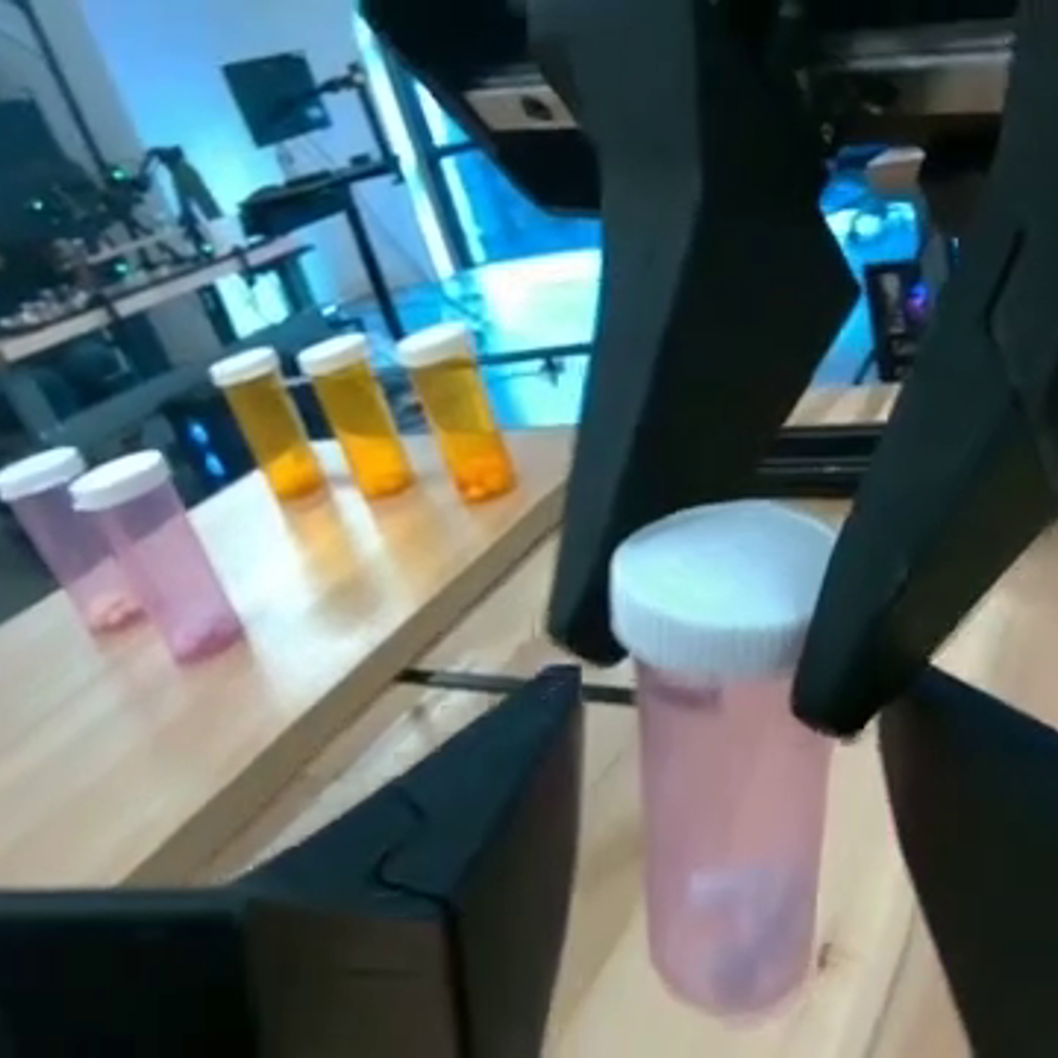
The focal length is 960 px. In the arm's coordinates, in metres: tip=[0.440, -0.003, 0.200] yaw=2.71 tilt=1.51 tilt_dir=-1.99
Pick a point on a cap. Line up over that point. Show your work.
Cap: pixel (718, 571)
Where the gripper would land: (726, 704)
Error right in the image ≈ 0.002 m
Error up in the image ≈ -0.002 m
Image right, in the arm's axes = (cos(yaw), sin(yaw)) = (cos(2.71), sin(2.71)) = (-0.908, 0.418)
Image up, in the arm's axes = (-sin(yaw), cos(yaw)) = (-0.418, -0.908)
Move = error right * image right + error up * image up = 0.002 * (-0.908, 0.418) + (-0.002) * (-0.418, -0.908) = (-0.001, 0.003) m
New position = tip + move = (0.440, -0.003) + (-0.001, 0.003) = (0.439, 0.000) m
Length of the move = sqrt((-0.001)^2 + 0.003^2) = 0.003 m
Lined up before moving (within 0.02 m)? 0.003 < 0.02, so yes
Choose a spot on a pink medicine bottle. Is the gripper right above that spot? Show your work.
Pink medicine bottle: pixel (30, 483)
Where the gripper would land: (726, 704)
Error right in the image ≈ -0.213 m
Error up in the image ≈ 0.196 m
Image right, in the arm's axes = (cos(yaw), sin(yaw)) = (cos(2.71), sin(2.71)) = (-0.908, 0.418)
Image up, in the arm's axes = (-sin(yaw), cos(yaw)) = (-0.418, -0.908)
Move = error right * image right + error up * image up = -0.213 * (-0.908, 0.418) + 0.196 * (-0.418, -0.908) = (0.111, -0.267) m
New position = tip + move = (0.440, -0.003) + (0.111, -0.267) = (0.551, -0.270) m
Length of the move = sqrt(0.111^2 + (-0.267)^2) = 0.289 m
Lined up (within 0.02 m)? 0.289 >= 0.02, so no
